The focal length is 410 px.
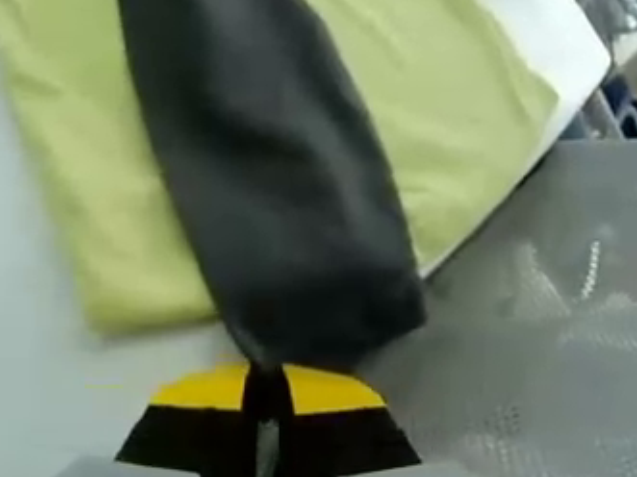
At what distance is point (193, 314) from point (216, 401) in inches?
1.48

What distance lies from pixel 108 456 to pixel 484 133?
9.69 inches

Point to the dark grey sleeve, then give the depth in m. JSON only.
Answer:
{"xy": [247, 129], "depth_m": 0.137}

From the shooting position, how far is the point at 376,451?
0.07m

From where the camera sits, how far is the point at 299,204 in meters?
0.14

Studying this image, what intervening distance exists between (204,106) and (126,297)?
0.07m

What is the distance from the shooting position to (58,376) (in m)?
0.10

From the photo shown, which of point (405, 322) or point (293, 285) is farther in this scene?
point (405, 322)

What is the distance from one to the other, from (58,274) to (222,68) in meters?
0.09

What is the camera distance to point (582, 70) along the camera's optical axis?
413mm

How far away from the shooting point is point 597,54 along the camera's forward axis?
50.9cm

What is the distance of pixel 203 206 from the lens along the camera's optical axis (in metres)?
0.12

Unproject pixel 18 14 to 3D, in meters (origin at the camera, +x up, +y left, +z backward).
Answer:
(0.082, 0.111, -0.105)

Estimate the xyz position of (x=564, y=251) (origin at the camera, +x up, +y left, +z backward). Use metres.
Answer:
(-0.013, -0.171, -0.246)

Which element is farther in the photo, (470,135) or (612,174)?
(612,174)

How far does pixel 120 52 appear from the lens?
12.8cm

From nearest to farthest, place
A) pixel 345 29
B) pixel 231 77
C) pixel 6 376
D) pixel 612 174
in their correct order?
pixel 6 376, pixel 231 77, pixel 345 29, pixel 612 174

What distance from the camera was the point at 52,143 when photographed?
10.6 centimetres

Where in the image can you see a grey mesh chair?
[593,339]
